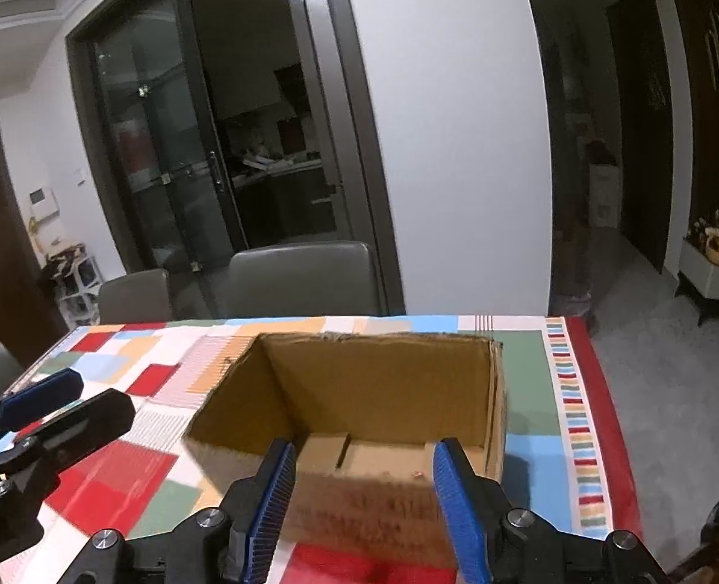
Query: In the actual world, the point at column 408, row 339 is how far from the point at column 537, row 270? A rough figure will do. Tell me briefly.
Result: The distance is about 1.2 metres.
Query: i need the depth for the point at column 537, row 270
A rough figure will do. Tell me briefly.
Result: Somewhere near 1.3 metres.
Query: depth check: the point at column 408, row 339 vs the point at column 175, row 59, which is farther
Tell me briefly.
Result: My answer is the point at column 175, row 59.
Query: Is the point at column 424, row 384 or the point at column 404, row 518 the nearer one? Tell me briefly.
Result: The point at column 404, row 518 is in front.
